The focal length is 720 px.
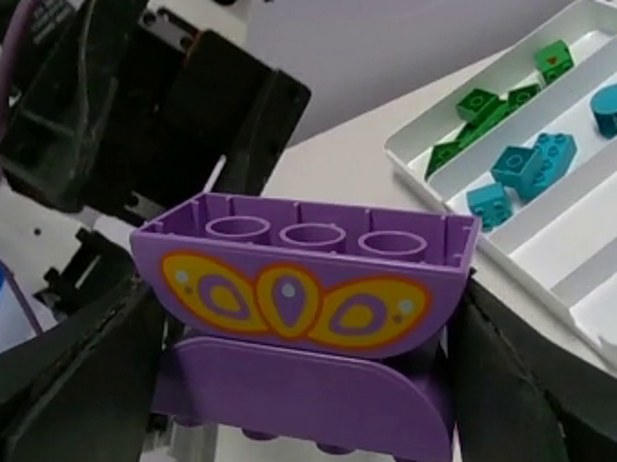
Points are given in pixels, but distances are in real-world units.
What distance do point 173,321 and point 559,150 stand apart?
0.536 metres

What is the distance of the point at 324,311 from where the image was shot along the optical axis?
0.127 m

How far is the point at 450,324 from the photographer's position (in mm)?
143

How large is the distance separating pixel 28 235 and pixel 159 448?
0.719 ft

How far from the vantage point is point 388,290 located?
12.2 cm

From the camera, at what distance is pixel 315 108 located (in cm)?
90.7

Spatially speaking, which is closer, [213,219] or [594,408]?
[594,408]

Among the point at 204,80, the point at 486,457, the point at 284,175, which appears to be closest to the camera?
the point at 486,457

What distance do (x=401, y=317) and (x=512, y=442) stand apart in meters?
0.032

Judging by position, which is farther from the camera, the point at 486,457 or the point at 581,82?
the point at 581,82

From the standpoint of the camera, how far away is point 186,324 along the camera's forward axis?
0.138 m

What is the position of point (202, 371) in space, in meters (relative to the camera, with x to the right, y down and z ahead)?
(-0.020, 0.027, 0.137)

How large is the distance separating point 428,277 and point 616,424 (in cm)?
5.0

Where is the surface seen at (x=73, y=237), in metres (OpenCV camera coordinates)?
(-0.203, 0.005, 0.626)

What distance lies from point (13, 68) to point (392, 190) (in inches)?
17.57

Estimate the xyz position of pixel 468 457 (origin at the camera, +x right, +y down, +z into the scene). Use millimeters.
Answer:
(29, 41, 128)

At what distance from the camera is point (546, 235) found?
1.907ft

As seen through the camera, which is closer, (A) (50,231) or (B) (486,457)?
(B) (486,457)

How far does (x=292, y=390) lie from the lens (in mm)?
134

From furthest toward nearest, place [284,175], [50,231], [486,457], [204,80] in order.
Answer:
1. [284,175]
2. [50,231]
3. [204,80]
4. [486,457]

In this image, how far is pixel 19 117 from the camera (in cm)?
30.0

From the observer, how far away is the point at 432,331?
0.407 feet
